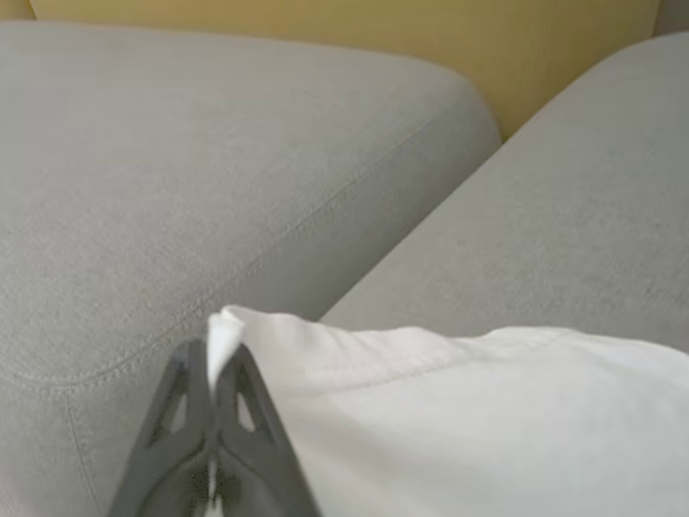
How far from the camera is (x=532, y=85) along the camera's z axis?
664 mm

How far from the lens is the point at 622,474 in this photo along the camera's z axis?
0.667 feet

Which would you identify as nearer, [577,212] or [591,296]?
[591,296]

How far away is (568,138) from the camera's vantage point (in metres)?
0.439

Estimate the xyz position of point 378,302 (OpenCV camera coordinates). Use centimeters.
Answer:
(1.8, 2.5, 32.9)

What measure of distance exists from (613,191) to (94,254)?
33.1 centimetres

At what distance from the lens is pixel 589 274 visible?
0.305 metres

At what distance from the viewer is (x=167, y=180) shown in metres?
0.459

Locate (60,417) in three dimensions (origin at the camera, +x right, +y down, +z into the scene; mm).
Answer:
(-179, 101, 332)

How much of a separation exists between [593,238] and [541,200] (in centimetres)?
5.2

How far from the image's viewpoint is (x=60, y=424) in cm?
33.2

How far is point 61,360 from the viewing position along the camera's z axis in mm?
342

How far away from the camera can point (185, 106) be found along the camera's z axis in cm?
56.2

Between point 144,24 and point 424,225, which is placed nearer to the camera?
point 424,225

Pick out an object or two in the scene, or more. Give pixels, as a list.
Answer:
- white sleeve (516, 476)

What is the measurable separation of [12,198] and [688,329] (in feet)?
1.575

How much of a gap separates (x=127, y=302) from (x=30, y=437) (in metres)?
0.113

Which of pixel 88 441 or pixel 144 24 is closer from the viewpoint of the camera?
pixel 88 441
